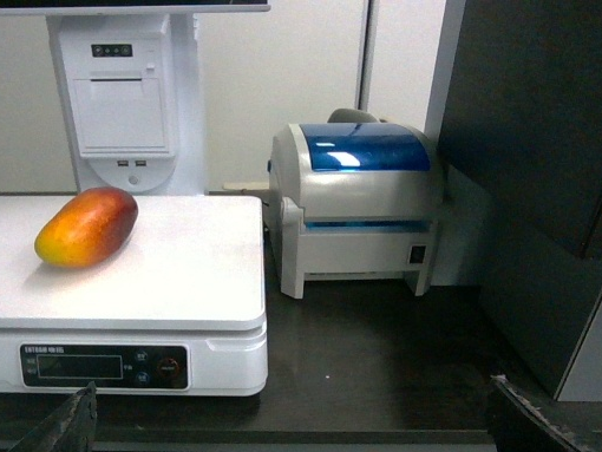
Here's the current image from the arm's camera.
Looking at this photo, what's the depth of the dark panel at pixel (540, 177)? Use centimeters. roughly 32 cm
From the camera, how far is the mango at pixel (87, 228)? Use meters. roughly 0.41 m
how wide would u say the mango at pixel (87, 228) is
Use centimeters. roughly 6 cm
